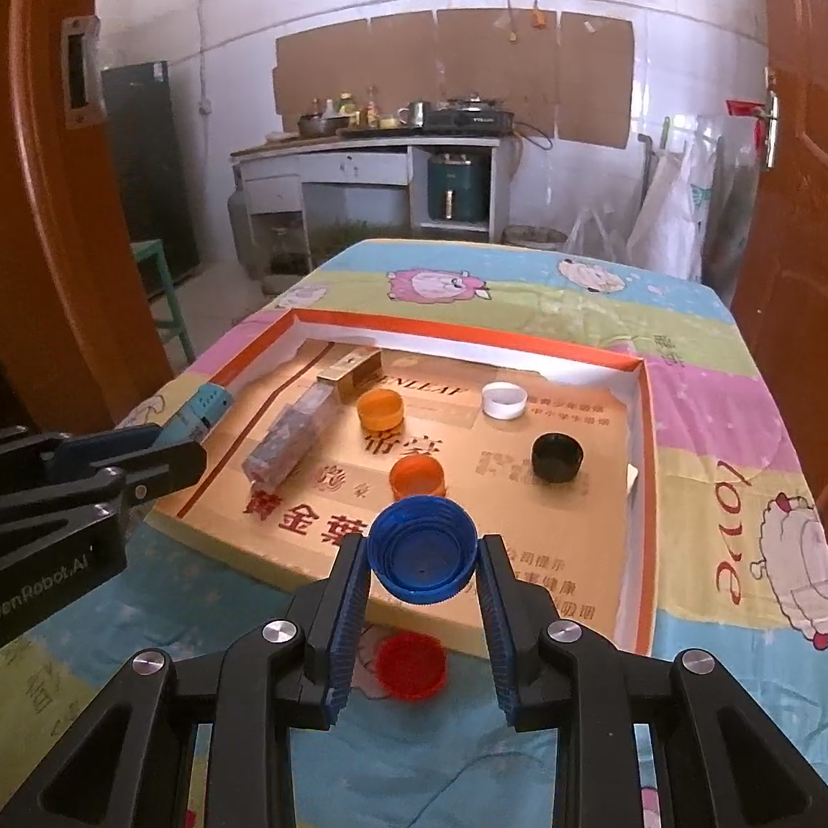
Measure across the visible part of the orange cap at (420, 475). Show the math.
Physical size: about 3.0 cm
Endpoints: (388, 478), (443, 474)
Size in the image = sqrt((443 - 388)^2 + (478 - 474)^2) = 55 px
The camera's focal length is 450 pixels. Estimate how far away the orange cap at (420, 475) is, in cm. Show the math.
Distance from the camera = focal length * physical size / size in the image = 450 * 3.0 / 55 = 24.5 cm
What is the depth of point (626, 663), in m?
0.068
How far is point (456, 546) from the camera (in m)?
0.125
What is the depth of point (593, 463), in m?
0.259
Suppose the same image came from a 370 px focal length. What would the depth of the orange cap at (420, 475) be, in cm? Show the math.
Distance from the camera = focal length * physical size / size in the image = 370 * 3.0 / 55 = 20.2 cm
